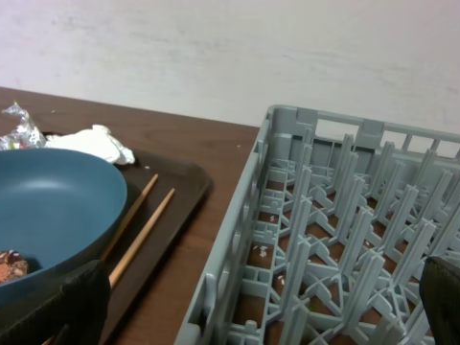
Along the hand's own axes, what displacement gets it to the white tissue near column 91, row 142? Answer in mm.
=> left: 235 millimetres / down: 68 millimetres / forward: 325 millimetres
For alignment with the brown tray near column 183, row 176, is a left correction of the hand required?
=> yes
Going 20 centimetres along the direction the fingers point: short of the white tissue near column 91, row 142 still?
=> yes
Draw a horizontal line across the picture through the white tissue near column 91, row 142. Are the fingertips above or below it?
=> below
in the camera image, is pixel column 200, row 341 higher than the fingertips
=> no
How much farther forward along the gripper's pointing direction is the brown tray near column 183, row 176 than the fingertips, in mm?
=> 318 millimetres
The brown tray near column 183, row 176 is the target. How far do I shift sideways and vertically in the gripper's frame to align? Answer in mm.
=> left: 112 millimetres / down: 116 millimetres
